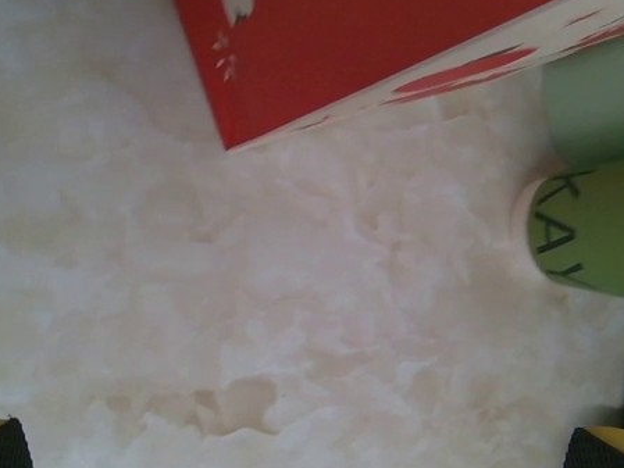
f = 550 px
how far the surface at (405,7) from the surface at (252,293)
14.8 cm.
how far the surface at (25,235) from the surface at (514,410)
28.2 cm.
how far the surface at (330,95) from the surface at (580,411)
30.0 cm.
